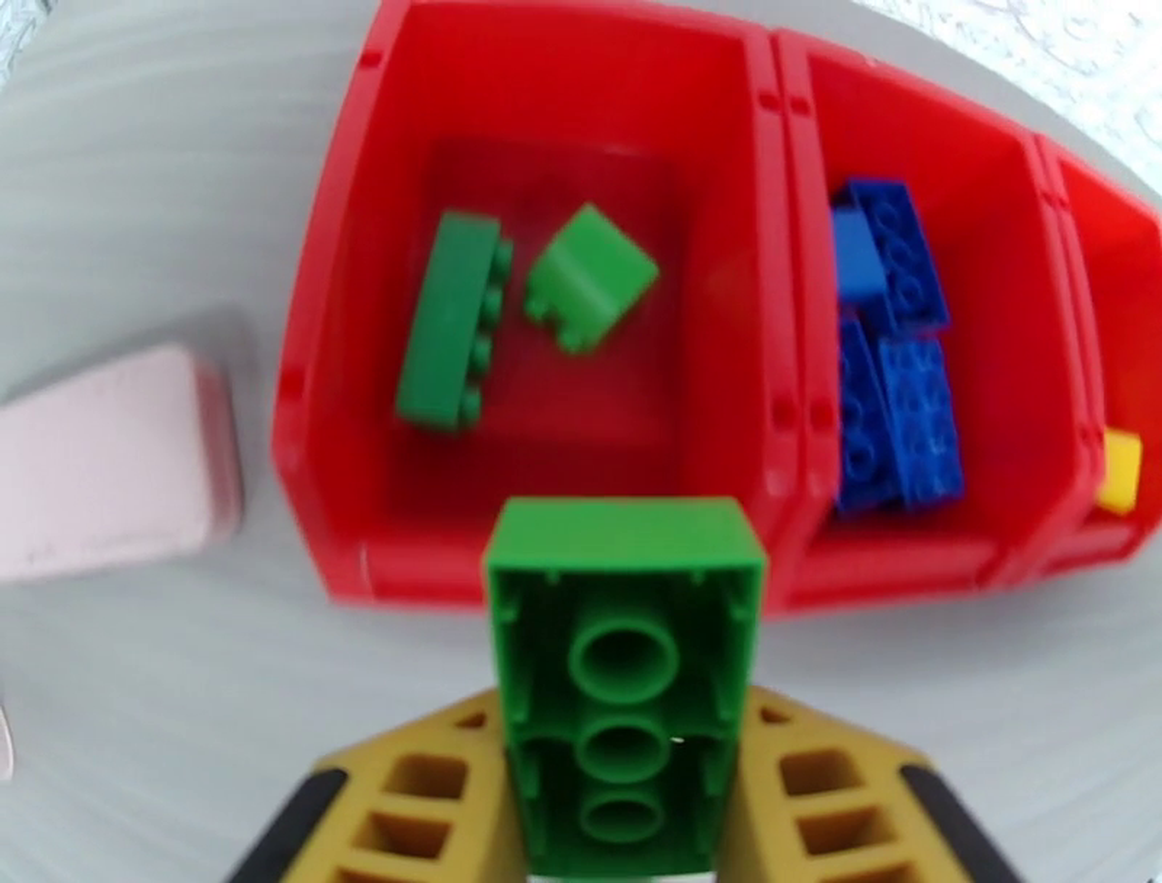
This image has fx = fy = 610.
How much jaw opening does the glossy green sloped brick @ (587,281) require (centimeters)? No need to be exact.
3 cm or so.
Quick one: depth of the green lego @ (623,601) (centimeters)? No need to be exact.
Estimated at 7 cm.
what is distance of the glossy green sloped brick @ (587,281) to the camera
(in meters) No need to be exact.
Somewhere near 0.18 m.
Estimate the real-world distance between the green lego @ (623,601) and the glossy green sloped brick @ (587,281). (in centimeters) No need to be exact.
My estimate is 13 cm.
